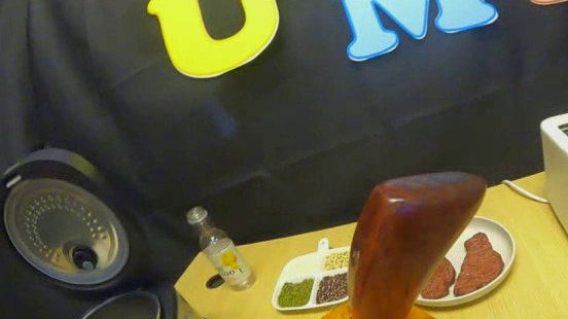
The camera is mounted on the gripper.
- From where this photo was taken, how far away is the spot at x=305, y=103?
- Roughly 73.7 centimetres
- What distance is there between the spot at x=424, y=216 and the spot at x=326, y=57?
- Roughly 68.0 centimetres
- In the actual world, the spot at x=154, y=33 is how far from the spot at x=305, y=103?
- Roughly 45.2 centimetres
